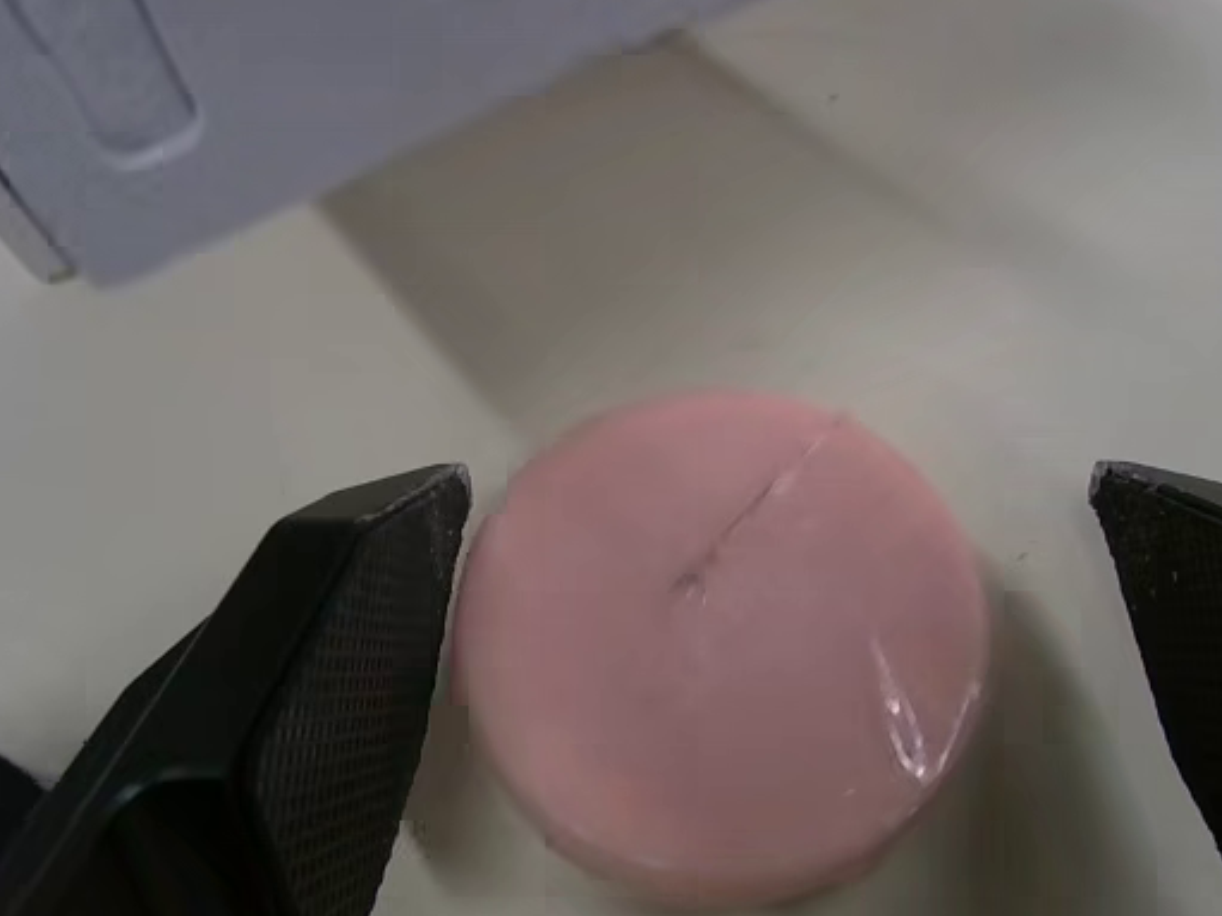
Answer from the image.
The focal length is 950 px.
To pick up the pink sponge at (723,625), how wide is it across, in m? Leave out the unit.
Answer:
0.053
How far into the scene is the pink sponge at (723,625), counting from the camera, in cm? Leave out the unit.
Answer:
9.7
